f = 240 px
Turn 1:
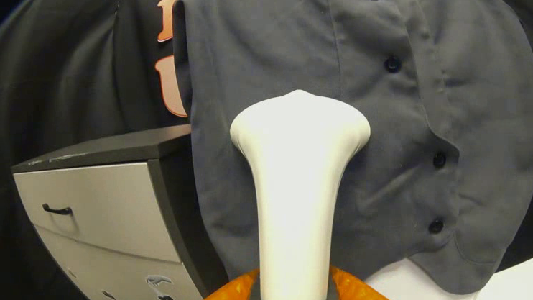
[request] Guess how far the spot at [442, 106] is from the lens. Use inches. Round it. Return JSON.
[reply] {"answer_in": 7}
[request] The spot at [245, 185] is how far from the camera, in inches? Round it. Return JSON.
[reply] {"answer_in": 9}
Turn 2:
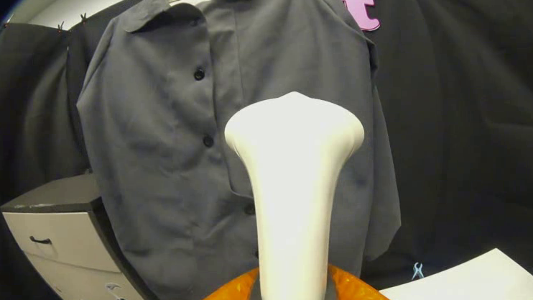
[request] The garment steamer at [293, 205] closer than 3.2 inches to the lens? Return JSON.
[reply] {"answer": false}
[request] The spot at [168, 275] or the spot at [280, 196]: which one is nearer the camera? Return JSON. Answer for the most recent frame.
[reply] {"answer": "spot at [280, 196]"}
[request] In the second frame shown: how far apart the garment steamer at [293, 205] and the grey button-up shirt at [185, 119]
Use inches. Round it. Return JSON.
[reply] {"answer_in": 9}
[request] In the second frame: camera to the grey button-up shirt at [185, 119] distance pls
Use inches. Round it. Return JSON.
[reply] {"answer_in": 12}
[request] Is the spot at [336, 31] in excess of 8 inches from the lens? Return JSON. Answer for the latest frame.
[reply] {"answer": true}
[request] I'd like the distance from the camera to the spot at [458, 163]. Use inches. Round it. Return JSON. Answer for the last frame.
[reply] {"answer_in": 32}
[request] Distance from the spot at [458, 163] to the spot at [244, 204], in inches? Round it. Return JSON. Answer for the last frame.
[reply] {"answer_in": 41}
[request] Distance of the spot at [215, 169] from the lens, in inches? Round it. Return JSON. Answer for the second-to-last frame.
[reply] {"answer_in": 8}
